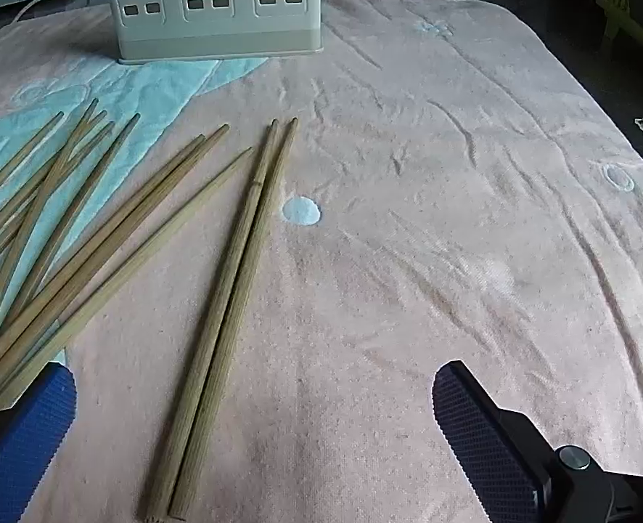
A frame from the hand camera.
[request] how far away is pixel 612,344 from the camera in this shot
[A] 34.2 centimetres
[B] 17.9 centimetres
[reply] B
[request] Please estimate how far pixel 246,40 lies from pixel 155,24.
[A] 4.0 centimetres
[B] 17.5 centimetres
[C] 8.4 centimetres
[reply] C
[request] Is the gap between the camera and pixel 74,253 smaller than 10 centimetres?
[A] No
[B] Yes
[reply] A
